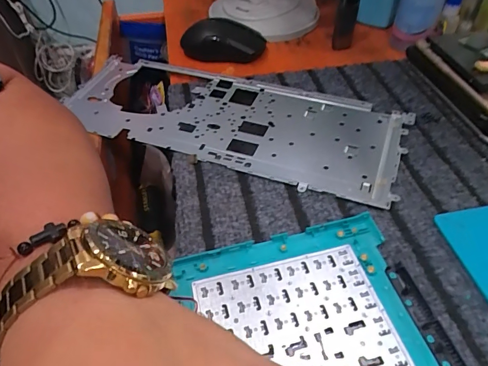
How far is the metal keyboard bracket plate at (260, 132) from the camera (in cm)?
38.4
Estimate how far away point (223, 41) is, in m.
0.464
